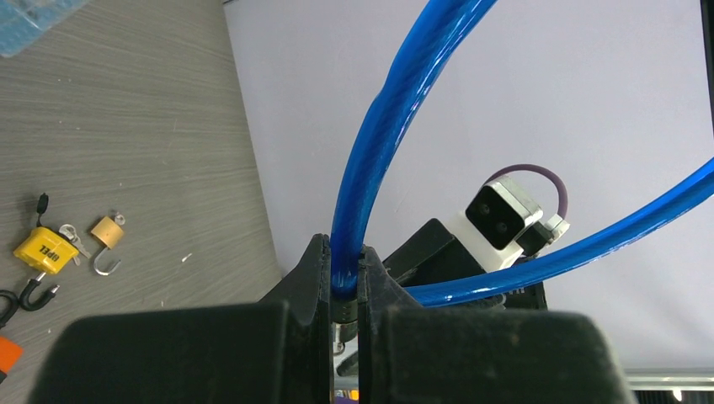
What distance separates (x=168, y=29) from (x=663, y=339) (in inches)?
45.87

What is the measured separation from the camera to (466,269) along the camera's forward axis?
0.27 m

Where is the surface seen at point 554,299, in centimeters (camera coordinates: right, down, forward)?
(43.2, 21.0, 78.9)

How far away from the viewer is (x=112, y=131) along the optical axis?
21.13 inches

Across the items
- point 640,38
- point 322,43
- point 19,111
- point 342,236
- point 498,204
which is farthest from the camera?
point 322,43

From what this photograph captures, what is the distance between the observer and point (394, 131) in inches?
3.89

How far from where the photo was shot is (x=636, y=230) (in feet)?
0.49

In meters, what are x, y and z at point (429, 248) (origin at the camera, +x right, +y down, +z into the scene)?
(0.054, 0.034, 0.271)

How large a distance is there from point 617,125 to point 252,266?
31.88 inches

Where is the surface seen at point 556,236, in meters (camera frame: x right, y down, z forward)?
(0.144, 0.025, 0.261)

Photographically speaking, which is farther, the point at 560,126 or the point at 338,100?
the point at 338,100

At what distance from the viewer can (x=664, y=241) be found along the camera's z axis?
0.72 metres

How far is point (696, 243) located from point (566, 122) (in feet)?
1.12

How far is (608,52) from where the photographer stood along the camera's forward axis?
27.32 inches

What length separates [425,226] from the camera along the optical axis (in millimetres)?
279

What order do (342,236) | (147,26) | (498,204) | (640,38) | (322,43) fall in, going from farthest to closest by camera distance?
1. (322,43)
2. (640,38)
3. (147,26)
4. (498,204)
5. (342,236)

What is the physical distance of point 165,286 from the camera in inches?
23.02

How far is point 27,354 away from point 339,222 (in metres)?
0.49

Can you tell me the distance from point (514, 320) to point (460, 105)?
80.6 centimetres

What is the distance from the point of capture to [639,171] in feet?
2.33

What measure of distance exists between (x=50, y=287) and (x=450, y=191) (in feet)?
2.31

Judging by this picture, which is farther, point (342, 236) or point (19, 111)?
point (19, 111)
